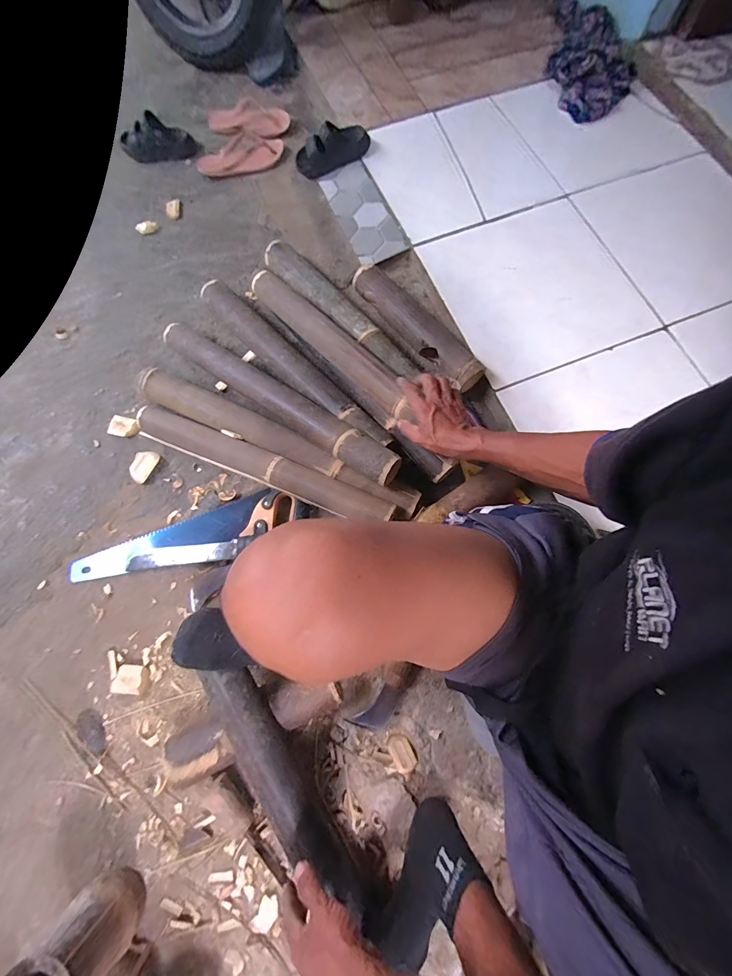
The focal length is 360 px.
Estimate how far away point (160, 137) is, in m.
0.94
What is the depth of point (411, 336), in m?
0.72
